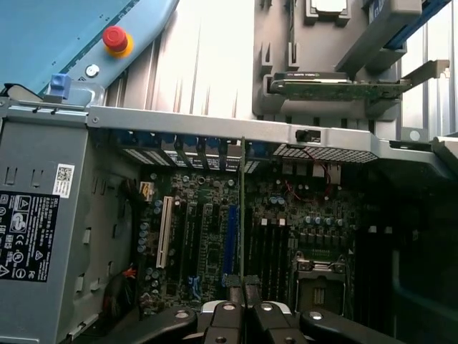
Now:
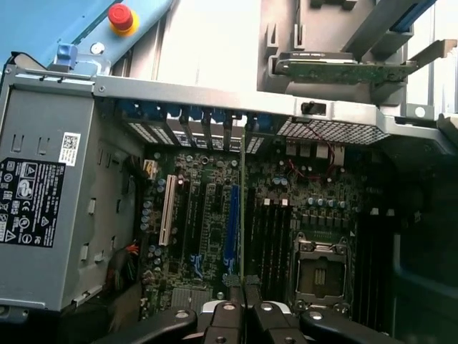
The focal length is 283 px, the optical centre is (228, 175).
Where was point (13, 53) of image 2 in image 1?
[6, 85]
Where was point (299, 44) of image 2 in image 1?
[293, 62]
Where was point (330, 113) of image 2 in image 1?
[324, 140]
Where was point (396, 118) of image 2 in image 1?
[390, 142]
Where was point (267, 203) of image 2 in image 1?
[264, 223]
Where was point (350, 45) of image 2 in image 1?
[344, 63]
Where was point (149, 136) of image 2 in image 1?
[144, 159]
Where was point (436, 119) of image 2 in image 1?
[430, 142]
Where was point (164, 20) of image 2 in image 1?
[159, 39]
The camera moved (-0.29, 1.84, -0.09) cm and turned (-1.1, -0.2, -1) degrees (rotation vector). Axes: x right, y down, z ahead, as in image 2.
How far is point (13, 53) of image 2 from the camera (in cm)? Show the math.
Match in image 1: (6, 85)
Lens distortion: small
Without the rotation = (6, 85) rotated by (1.1, 0.2, 1) degrees = (8, 75)
Parallax in y = 75 - 53 = 22 px
Pixels from centre = 75 - 175 = -100 px
Depth = (focal length × move down - pixels from centre × move ahead) / parallax = (283 × 1.84 - (-100) × (-0.09)) / 22 = (520.72 - 9) / 22 = 511.72 / 22 = 23.3 cm
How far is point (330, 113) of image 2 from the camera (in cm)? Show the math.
Match in image 1: (324, 140)
Lens distortion: small
Without the rotation = (324, 140) rotated by (1.1, 0.2, 1) degrees = (326, 136)
Parallax in y = 136 - 113 = 23 px
Pixels from centre = 136 - 175 = -39 px
Depth = (focal length × move down - pixels from centre × move ahead) / parallax = (283 × 1.84 - (-39) × (-0.09)) / 23 = (520.72 - 3.51) / 23 = 517.21 / 23 = 22.5 cm
